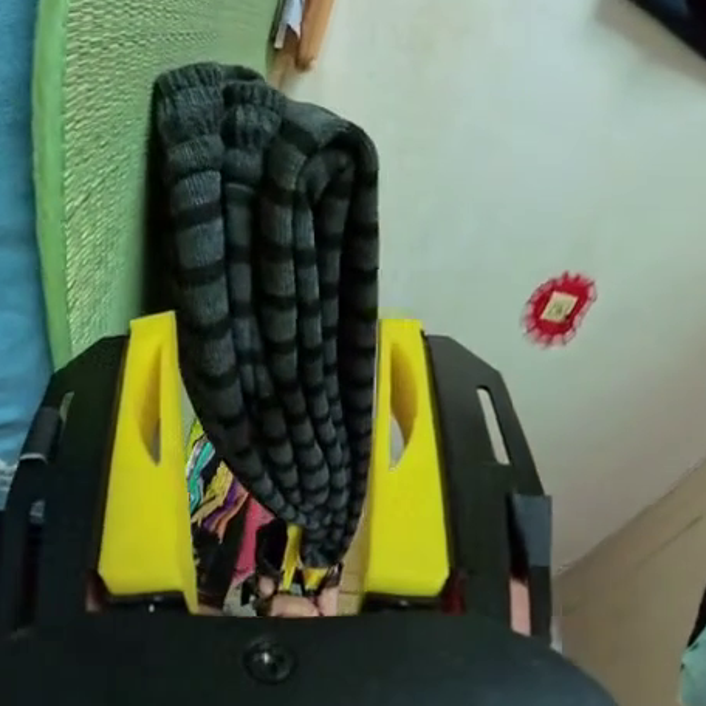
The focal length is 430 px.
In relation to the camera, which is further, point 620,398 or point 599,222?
point 620,398

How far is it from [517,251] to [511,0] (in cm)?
70.5

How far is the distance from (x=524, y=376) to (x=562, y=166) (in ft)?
2.605

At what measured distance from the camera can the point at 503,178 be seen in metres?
1.122

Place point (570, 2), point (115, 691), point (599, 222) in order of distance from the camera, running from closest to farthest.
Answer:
point (115, 691)
point (570, 2)
point (599, 222)

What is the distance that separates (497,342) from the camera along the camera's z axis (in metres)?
1.506

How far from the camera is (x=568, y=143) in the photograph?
107.1cm

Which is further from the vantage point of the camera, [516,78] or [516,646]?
[516,78]

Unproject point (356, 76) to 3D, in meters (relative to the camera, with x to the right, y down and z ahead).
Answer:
(0.031, -0.662, 0.927)

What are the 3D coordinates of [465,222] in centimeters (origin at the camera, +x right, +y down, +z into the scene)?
(32.8, -36.7, 120.0)

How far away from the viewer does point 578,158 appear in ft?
3.613

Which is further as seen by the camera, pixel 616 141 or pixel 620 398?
pixel 620 398

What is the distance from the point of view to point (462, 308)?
1.398 meters

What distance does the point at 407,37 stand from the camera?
34.35 inches

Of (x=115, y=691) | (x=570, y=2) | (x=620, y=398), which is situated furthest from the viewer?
(x=620, y=398)

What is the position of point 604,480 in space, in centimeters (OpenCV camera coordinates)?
(139.2, 68.8, 214.6)

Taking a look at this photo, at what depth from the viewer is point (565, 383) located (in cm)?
166.8

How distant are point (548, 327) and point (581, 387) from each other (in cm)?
40.6

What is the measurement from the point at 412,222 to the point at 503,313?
0.470 metres

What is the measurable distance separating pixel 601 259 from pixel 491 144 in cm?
57.8

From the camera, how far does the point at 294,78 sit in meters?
0.918

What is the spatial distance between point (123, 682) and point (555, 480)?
238.9 centimetres

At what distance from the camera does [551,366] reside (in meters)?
1.602
